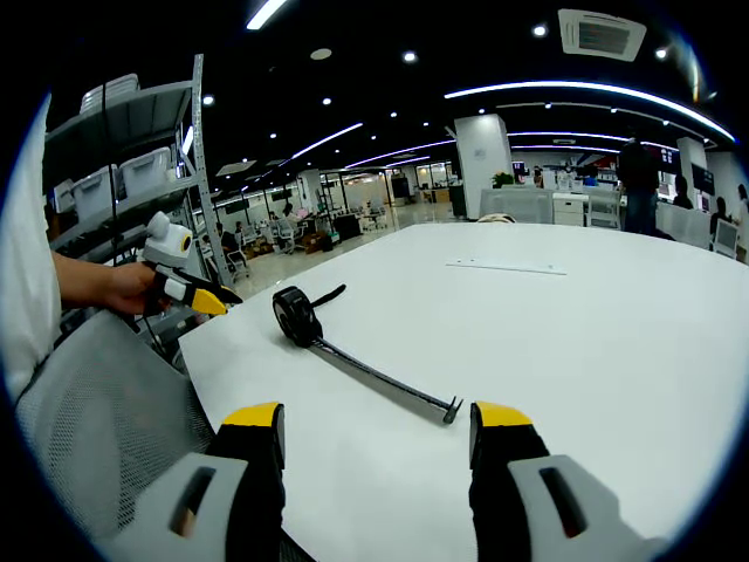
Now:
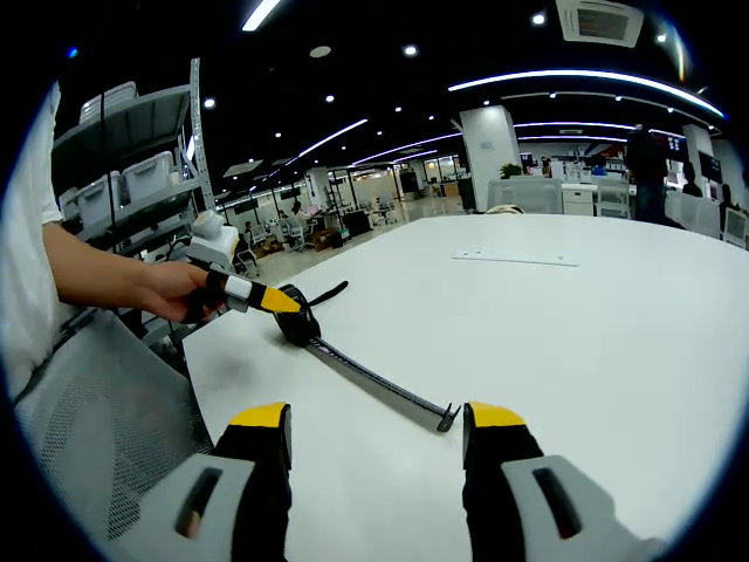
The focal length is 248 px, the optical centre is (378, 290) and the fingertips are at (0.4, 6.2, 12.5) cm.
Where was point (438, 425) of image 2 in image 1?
[443, 418]
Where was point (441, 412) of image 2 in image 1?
[446, 405]
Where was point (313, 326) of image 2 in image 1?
[315, 327]
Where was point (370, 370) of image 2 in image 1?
[374, 369]
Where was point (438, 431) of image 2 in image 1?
[443, 423]
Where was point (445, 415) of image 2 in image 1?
[449, 408]
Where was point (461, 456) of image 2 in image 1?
[468, 454]
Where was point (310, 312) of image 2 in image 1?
[313, 313]
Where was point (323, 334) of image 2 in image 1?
[325, 335]
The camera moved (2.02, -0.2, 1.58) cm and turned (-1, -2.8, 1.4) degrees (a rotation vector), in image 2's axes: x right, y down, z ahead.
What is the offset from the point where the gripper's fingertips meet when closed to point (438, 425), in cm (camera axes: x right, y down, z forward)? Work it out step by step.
Match in image 1: (443, 418)
Lens distortion: noticeable, but triangulation still works here
Without the rotation = (443, 418) rotated by (1, 2.8, -1.4) degrees = (459, 413)
Disparity in x = 459 − 438 = 21 px
Pixels from centre = 459 − 378 = 81 px
Depth = (focal length × move right − pixels from centre × move ahead) ÷ disparity = (248 × 2.02 − 81 × 1.58) ÷ 21 = (500.96 − 127.98) ÷ 21 = 372.98 ÷ 21 = 17.8 cm
Right of the camera ≈ 4.9 cm
Down from the camera ≈ 11.1 cm
From the fingertips = (right, down, depth) − fingertips = (4.9, 11.1, 17.8) − (0.4, 6.2, 12.5) = (4.5, 4.9, 5.3) cm
Between the fingers? no
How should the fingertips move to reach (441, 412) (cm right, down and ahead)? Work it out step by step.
Match in image 1: (446, 405)
Lens distortion: too large to triangulate
Depth by eye ≈ 18.0 cm
Right of the camera ≈ 5.1 cm
Down from the camera ≈ 10.0 cm
From the fingertips = (right, down, depth) − fingertips = (5.1, 10.0, 18.0) − (0.4, 6.2, 12.5) = (4.7, 3.8, 5.5) cm
Between the fingers? no
